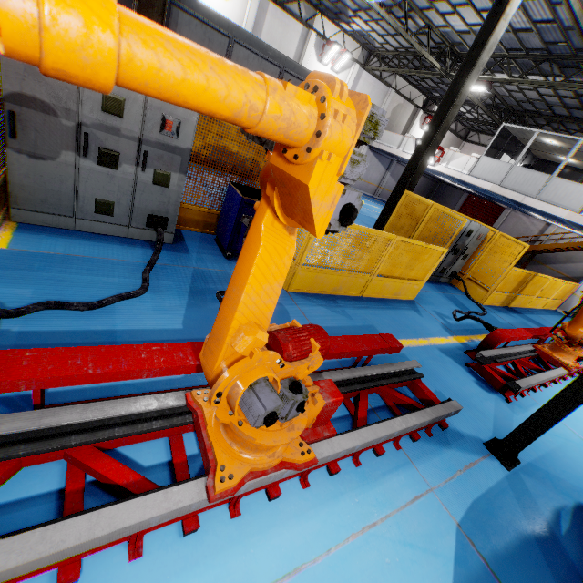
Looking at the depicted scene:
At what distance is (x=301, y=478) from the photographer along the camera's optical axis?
8.26 feet

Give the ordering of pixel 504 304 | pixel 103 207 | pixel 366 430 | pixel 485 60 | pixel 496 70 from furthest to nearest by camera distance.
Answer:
1. pixel 496 70
2. pixel 504 304
3. pixel 485 60
4. pixel 103 207
5. pixel 366 430

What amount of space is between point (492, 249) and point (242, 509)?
35.4 feet

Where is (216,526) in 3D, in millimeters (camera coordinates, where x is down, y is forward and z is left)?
(1641, 2039, 526)

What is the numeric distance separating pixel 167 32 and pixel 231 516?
2.65 m

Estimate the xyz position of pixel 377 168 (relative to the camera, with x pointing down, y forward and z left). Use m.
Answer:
(-11.50, 27.36, -8.08)

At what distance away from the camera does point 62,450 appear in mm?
1917

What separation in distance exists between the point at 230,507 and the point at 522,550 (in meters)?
2.86

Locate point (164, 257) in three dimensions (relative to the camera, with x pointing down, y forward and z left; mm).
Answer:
(-554, 4730, 2062)

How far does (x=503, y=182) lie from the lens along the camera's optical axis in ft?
53.9

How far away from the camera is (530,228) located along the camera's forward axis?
25156mm

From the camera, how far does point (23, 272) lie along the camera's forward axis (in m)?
3.31

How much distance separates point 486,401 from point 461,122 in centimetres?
3286

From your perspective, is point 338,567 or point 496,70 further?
point 496,70

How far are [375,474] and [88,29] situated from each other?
3.47 meters

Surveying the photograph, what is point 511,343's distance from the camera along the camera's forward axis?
302 inches

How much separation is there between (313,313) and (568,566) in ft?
12.9

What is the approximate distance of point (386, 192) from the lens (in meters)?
29.6

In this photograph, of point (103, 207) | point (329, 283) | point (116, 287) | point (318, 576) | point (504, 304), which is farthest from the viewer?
point (504, 304)

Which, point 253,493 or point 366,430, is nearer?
point 253,493

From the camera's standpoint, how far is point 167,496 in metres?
1.75

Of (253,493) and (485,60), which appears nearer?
(253,493)

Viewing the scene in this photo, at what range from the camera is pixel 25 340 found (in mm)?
2650
